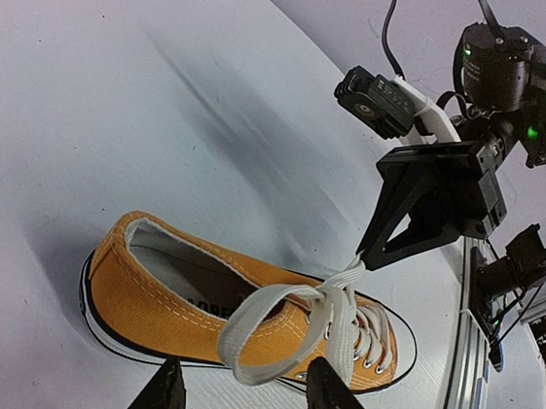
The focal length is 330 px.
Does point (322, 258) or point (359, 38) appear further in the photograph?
point (359, 38)

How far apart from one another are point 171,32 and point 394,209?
0.30 meters

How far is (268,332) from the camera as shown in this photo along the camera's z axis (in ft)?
0.44

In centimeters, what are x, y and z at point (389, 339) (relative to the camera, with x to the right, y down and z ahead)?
(8.1, 9.2, 20.6)

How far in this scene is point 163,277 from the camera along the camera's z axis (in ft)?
0.55

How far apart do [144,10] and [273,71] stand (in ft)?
0.63

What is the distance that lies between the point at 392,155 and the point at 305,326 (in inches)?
6.85

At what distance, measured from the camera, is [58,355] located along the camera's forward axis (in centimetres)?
12.6

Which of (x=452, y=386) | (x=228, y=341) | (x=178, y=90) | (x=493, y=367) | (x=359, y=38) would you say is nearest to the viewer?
(x=228, y=341)

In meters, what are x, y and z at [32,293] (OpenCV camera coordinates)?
(-0.120, 0.046, 0.132)

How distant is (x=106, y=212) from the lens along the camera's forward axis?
7.23 inches

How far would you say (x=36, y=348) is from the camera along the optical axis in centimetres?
12.0

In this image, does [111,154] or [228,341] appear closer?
[228,341]

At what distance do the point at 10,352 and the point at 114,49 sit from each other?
265 millimetres

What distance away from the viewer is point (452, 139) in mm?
216

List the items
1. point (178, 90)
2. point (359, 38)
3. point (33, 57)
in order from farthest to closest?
point (359, 38) > point (178, 90) > point (33, 57)

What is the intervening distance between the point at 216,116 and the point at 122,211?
146 millimetres

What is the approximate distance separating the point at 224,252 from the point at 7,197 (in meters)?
0.13

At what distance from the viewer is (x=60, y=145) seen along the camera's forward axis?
0.599 feet

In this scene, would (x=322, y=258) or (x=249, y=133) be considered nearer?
(x=322, y=258)

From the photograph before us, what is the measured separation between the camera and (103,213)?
18.2 centimetres

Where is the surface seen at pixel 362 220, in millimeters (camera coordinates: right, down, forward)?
(102, 18, 369)

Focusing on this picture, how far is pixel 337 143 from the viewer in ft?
1.42
